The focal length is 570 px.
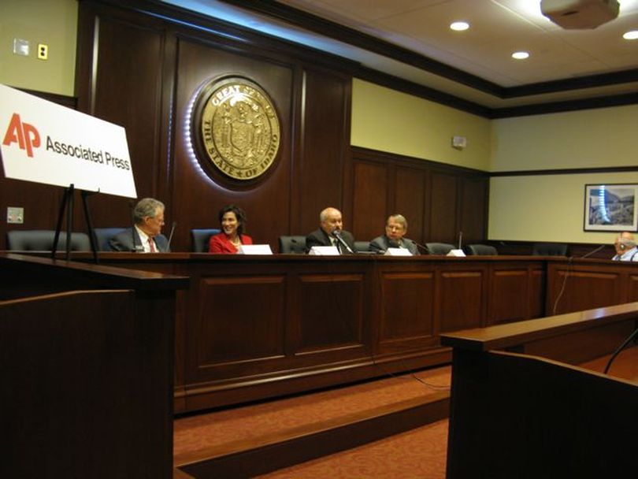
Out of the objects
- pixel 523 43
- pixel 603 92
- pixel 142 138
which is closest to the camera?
pixel 142 138

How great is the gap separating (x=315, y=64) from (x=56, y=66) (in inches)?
106

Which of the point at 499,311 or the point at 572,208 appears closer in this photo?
the point at 499,311

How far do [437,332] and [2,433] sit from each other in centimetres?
363

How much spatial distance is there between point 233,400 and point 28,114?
1862 millimetres

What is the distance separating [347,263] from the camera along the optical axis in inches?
146

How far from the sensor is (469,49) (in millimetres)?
6316

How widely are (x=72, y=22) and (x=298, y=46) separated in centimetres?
227

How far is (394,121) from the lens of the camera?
7.19 metres

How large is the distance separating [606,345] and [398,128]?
17.8 ft

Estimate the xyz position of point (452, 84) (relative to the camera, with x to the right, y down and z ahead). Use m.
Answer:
(1.72, -1.99, 7.40)

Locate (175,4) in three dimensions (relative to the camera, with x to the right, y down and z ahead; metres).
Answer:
(-1.22, -2.00, 4.88)

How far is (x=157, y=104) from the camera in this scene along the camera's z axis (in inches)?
192

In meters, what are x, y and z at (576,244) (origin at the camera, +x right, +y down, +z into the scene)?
(3.52, 0.07, 7.85)

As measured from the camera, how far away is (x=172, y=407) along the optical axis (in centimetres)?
144

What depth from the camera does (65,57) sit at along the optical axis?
4.40 meters

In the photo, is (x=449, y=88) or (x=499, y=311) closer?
(x=499, y=311)

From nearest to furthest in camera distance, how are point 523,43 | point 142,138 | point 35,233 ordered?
point 35,233 → point 142,138 → point 523,43

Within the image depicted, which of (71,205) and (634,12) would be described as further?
(634,12)

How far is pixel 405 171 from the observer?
7391 millimetres

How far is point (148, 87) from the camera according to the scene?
481 cm

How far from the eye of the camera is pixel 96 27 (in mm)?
4477

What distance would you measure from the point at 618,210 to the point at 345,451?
6209 mm
